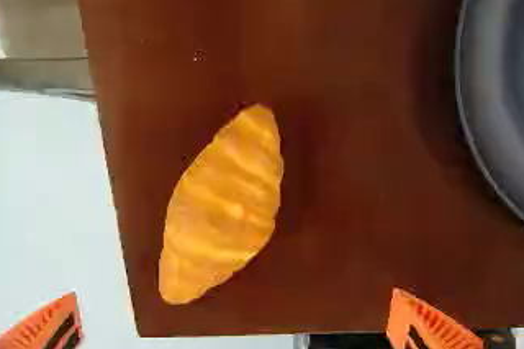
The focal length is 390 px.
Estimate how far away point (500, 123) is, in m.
0.234
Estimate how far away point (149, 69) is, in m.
0.268
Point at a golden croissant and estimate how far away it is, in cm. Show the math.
Position in the image: (225, 202)
Endpoints: (206, 290), (242, 110)
Size in pixels = sqrt((242 - 206)^2 + (290 - 110)^2) = 184 px
Real size ≈ 12.1 cm
Depth = focal length * real size / size in pixels = 390 * 12.1 / 184 = 25.6 cm
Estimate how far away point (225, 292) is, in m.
0.296
